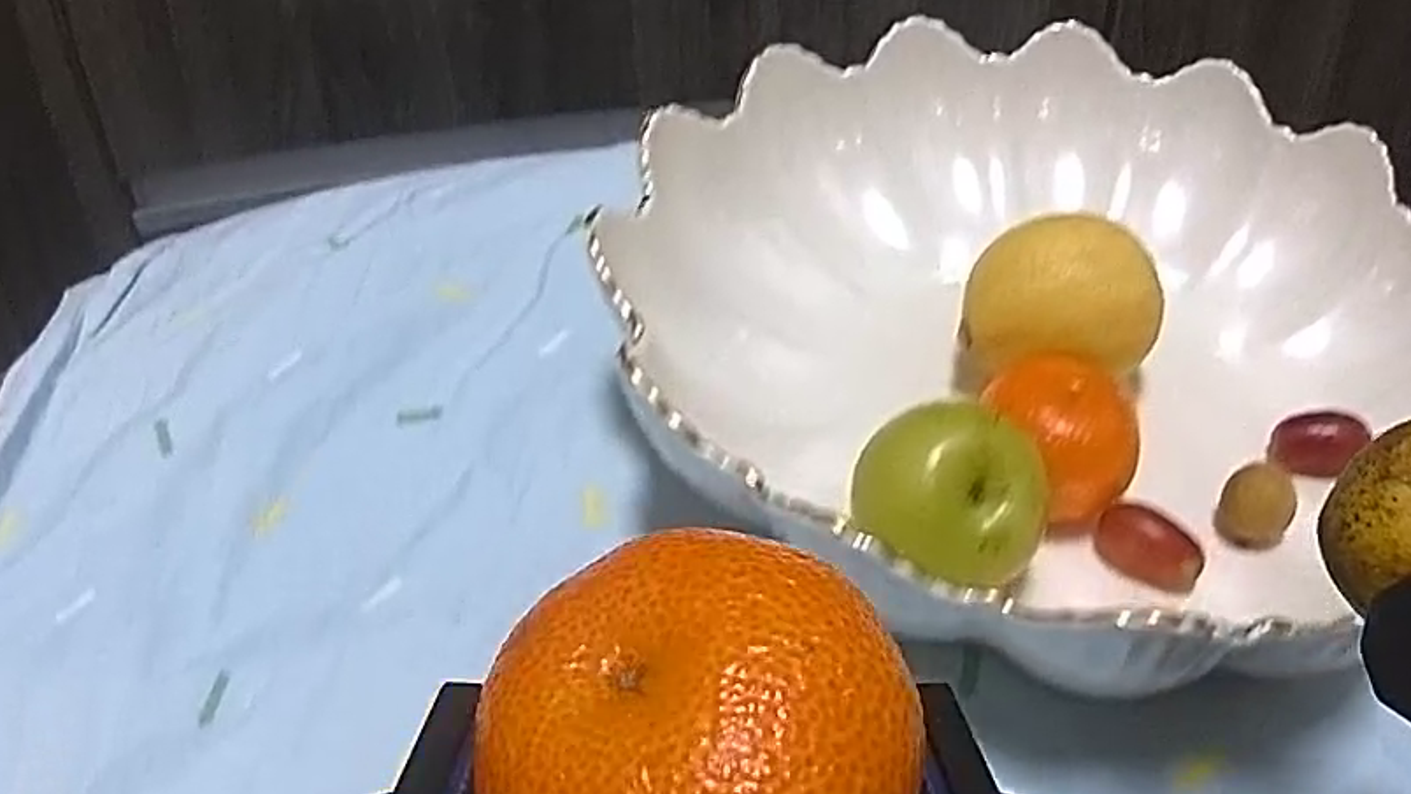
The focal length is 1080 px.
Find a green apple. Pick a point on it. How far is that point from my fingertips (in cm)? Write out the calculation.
Where the fingertips would meet: at (689, 716), depth ≈ 13.1 cm
Green apple: at (946, 494), depth ≈ 24.1 cm
Ahead = object depth - fingertip depth = 24.1 - 13.1 = 11.0 cm
Right of the fingertips ≈ 5.8 cm
Down from the fingertips ≈ -2.1 cm
Distance = √(ahead² + right² + down²) = √(11.0² + 5.8² + (-2.1)²) = 12.6 cm
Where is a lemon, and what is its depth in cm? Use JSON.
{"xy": [1060, 290], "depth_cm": 28.7}
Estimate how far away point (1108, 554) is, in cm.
27.1
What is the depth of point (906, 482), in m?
0.243
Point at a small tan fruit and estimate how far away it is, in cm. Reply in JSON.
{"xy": [1253, 503], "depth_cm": 26.6}
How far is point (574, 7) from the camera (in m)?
0.537
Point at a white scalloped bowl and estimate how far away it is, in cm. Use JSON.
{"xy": [794, 227], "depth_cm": 36.1}
